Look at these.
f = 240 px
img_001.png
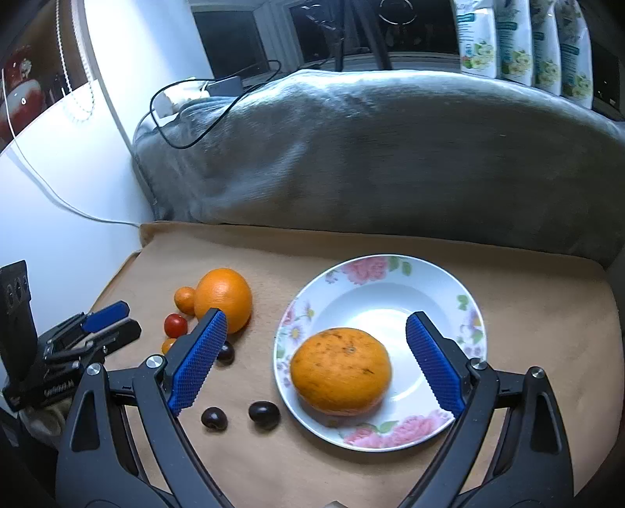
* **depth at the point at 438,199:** 21 centimetres.
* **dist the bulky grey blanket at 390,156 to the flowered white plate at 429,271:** 11 centimetres.
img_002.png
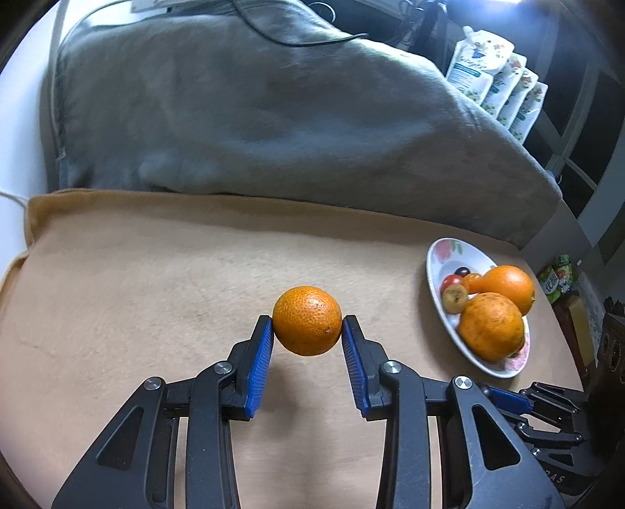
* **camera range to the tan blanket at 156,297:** 15 centimetres.
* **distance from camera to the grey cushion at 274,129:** 17 centimetres.
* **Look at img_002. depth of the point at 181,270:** 17 centimetres.
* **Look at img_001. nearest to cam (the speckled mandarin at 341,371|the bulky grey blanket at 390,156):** The speckled mandarin.
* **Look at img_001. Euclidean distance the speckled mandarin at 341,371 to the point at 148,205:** 51 centimetres.
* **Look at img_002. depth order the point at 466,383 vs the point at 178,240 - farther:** The point at 178,240.
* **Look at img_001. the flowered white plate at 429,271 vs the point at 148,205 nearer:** The flowered white plate at 429,271.
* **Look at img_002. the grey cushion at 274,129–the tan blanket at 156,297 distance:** 16 centimetres.
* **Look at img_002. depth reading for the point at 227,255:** 19 centimetres.
